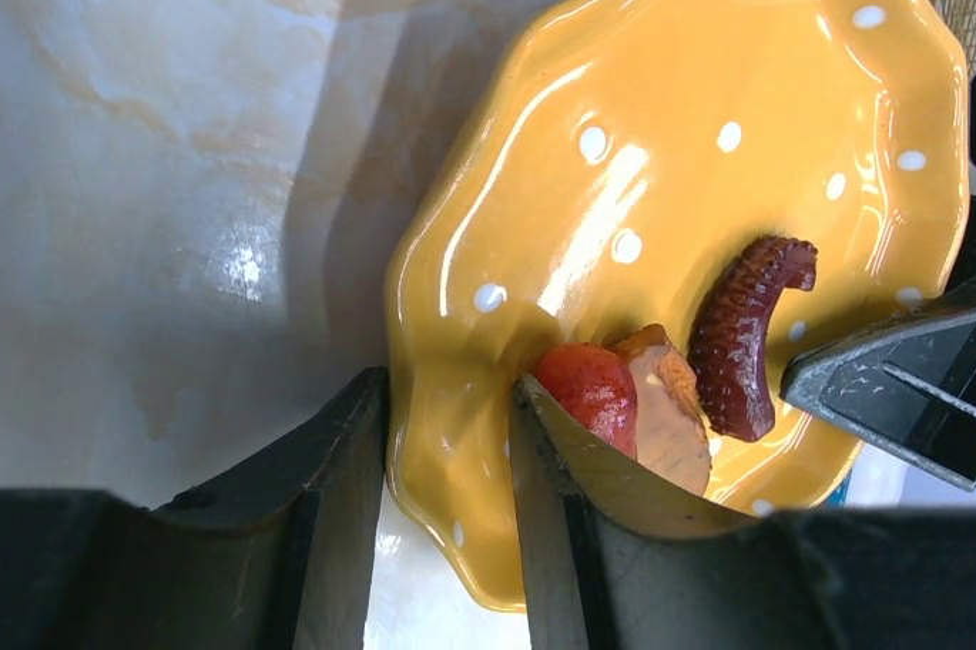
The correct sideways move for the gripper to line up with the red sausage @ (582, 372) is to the right.
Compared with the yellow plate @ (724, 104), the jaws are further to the left in the image.
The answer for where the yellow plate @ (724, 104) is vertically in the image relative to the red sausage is up.
